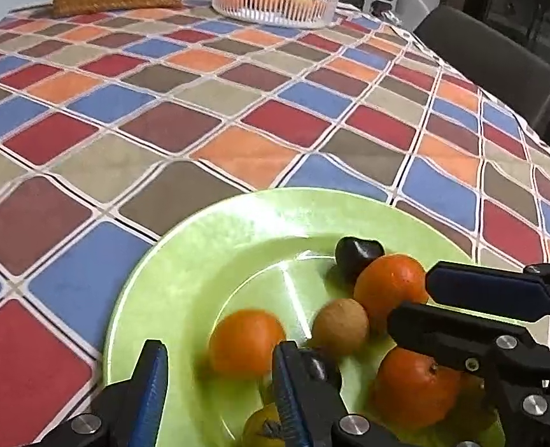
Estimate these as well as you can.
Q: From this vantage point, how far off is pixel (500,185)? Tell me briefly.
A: Somewhere near 35.6 cm.
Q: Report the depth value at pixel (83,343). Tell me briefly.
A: Its depth is about 16.4 cm.
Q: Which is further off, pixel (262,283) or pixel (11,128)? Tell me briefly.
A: Farther: pixel (11,128)
